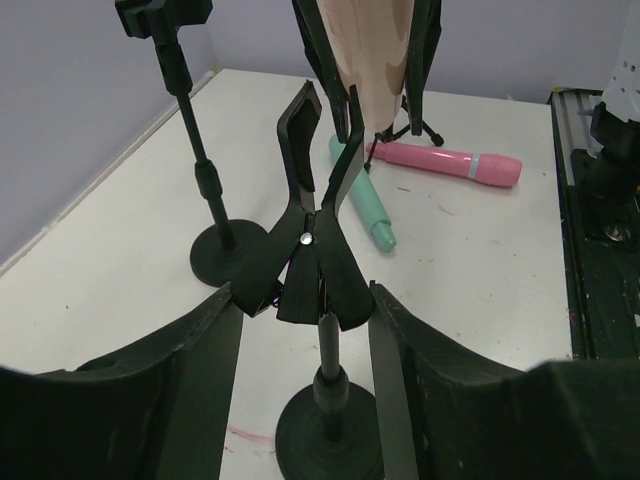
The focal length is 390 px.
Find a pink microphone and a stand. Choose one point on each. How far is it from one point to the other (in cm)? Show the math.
Pink microphone: at (490, 169), depth ≈ 56.9 cm
Stand: at (221, 249), depth ≈ 51.1 cm
Offset across the image ≈ 39.4 cm
Depth offset = 56.9 - 51.1 = 5.8 cm
Straight-line distance = √(offset across the image² + depth offset²) = √(39.4² + 5.8²) = 39.8 cm
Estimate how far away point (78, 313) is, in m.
0.476
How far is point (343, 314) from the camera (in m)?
0.121
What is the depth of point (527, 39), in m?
0.718
